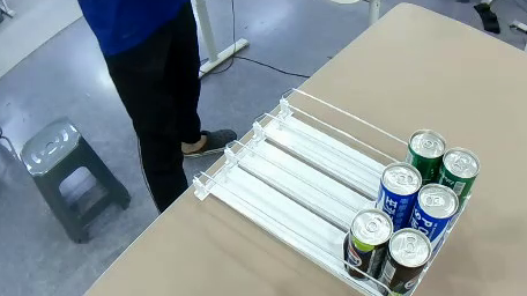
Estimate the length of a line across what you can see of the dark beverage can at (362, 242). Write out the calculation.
Real size: about 5.2 cm
Endpoints: (346, 237), (386, 250)
Size in pixels = sqrt((386 - 346)^2 + (250 - 237)^2) = 42 px
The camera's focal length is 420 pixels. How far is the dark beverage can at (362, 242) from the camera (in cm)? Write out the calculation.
Depth = focal length * real size / size in pixels = 420 * 5.2 / 42 = 52.0 cm
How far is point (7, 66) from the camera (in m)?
2.428
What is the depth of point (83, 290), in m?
1.521
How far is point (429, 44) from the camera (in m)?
0.885
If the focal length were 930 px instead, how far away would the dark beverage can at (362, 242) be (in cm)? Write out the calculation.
Depth = focal length * real size / size in pixels = 930 * 5.2 / 42 = 115.1 cm
